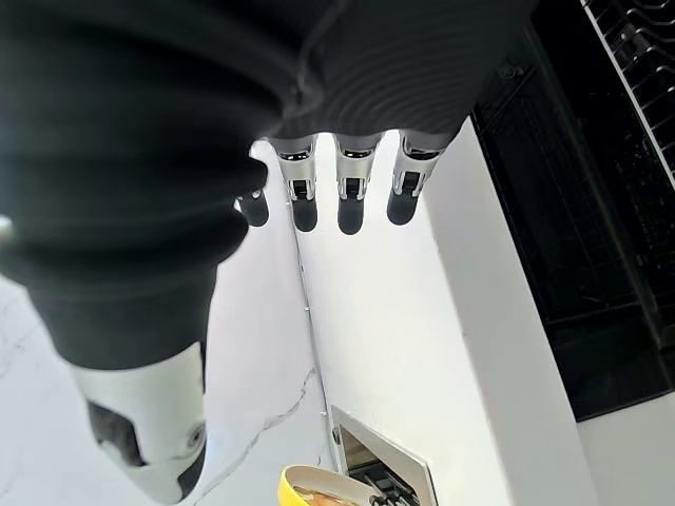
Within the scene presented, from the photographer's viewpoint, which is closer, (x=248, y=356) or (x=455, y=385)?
(x=455, y=385)

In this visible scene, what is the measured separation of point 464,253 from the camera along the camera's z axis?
0.193 m

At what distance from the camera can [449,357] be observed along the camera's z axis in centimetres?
19.7

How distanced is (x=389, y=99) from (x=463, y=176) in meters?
0.151

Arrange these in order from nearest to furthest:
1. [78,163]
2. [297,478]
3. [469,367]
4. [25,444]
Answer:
1. [78,163]
2. [469,367]
3. [297,478]
4. [25,444]

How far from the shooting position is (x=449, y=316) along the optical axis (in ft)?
0.620

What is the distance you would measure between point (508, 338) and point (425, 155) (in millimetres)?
120

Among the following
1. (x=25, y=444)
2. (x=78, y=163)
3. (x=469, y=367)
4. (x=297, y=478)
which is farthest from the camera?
(x=25, y=444)

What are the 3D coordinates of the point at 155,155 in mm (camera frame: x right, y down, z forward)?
(-24, -17, 48)

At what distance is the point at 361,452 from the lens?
46.9 cm

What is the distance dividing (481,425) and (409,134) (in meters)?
0.156

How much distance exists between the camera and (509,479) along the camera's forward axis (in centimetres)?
17.1

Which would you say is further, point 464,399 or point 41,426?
point 41,426

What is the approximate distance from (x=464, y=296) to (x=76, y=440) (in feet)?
2.345

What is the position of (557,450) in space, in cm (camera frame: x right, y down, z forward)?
(12.7, 9.7, 18.0)

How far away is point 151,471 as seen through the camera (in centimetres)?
8.4

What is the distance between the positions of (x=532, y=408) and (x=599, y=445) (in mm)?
81

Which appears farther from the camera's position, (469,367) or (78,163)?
(469,367)

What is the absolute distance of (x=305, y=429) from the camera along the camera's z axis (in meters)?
0.639

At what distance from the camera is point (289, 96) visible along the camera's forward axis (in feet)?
0.206

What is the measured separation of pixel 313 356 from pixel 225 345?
0.179m

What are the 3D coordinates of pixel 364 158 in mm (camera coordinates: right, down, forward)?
(17, -46, 136)

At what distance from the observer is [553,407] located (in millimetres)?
183
